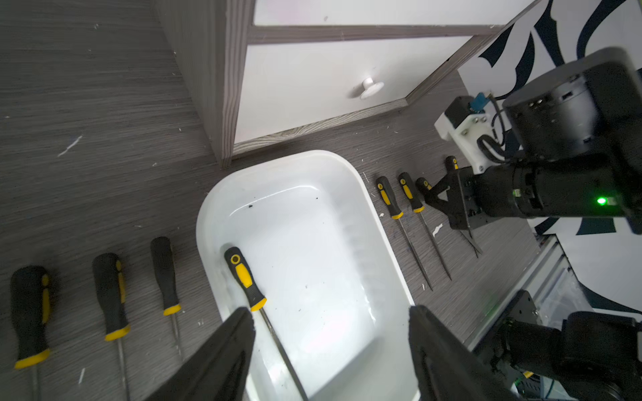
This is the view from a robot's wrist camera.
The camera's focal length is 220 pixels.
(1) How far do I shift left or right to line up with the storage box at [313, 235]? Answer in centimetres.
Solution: left 1.6 cm
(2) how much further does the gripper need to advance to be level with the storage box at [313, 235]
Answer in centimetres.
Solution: 15.2 cm
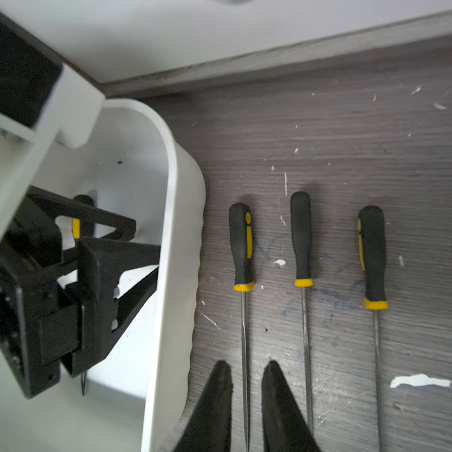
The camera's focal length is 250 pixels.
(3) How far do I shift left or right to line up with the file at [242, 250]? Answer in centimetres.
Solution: left 0.8 cm
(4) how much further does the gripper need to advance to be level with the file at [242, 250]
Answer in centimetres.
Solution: 9.5 cm
